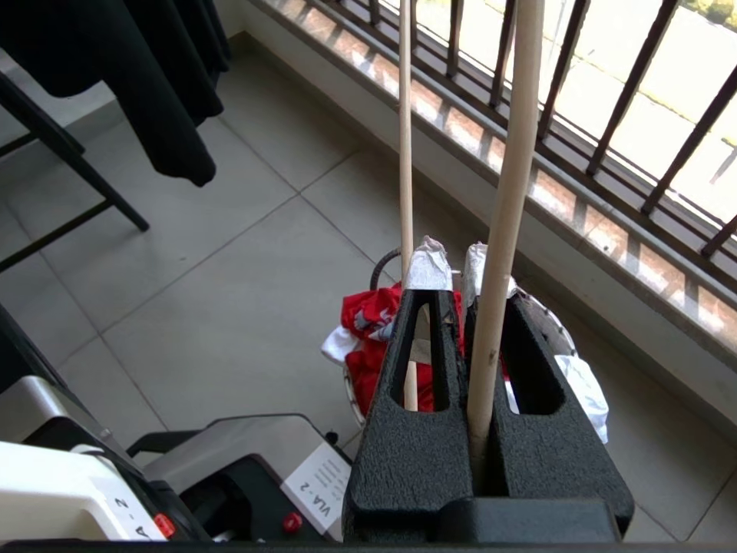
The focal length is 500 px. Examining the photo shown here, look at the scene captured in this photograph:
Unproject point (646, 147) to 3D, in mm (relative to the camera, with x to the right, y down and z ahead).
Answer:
(491, -229, 841)

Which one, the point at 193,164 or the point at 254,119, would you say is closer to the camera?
the point at 193,164

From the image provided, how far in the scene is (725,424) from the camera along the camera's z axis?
0.94 metres

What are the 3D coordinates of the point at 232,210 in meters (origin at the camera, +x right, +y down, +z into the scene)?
(-0.358, -0.178, 1.372)

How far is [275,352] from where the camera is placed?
3.833 ft

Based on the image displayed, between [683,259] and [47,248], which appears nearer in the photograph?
[683,259]

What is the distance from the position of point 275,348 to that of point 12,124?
93.4 cm

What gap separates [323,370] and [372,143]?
0.66 m

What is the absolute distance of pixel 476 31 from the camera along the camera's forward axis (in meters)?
0.99

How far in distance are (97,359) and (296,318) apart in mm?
462

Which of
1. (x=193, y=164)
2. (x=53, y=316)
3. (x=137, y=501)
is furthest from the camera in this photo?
(x=53, y=316)

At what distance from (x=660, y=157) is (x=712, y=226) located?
15.8 cm

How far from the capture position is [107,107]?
1.51 metres

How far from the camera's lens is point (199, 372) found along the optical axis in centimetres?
116.4

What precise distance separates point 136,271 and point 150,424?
0.40 meters

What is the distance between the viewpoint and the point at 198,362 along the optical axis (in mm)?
1176

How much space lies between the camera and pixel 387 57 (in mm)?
1190

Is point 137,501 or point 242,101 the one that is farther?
point 242,101

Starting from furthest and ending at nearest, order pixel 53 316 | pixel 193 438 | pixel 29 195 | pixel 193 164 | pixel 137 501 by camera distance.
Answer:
pixel 29 195
pixel 53 316
pixel 193 438
pixel 193 164
pixel 137 501

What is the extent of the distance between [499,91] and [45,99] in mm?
1237

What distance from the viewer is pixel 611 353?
1.08m

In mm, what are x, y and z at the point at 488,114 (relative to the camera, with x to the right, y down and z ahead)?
(255, -343, 1040)

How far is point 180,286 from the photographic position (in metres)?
1.28
